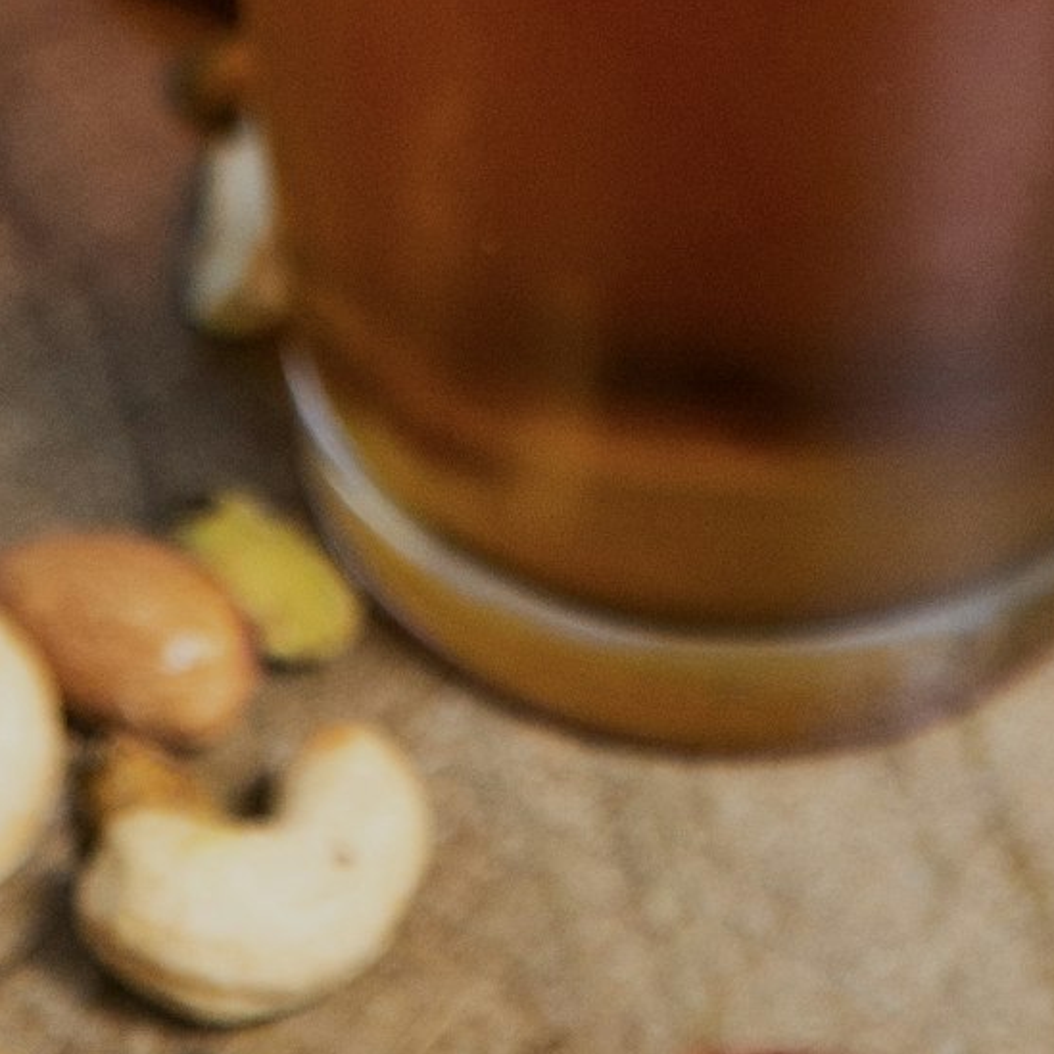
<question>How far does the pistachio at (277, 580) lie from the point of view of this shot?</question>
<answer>about 39.9 centimetres</answer>
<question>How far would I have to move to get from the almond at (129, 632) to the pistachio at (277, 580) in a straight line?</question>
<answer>about 1.3 centimetres</answer>
